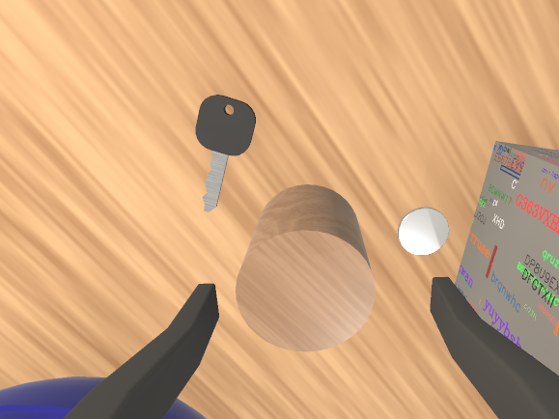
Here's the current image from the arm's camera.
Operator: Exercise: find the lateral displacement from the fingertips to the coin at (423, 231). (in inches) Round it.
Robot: That's 2 inches right.
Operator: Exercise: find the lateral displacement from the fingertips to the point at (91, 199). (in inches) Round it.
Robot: That's 4 inches left.
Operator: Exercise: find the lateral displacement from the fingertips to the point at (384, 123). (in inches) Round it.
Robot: That's 1 inch right.
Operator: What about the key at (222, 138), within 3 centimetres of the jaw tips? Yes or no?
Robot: No
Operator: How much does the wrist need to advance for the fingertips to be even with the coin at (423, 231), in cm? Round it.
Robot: About 4 centimetres along the axis.
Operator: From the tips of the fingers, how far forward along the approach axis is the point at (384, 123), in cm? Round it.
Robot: That'd be 4 centimetres.
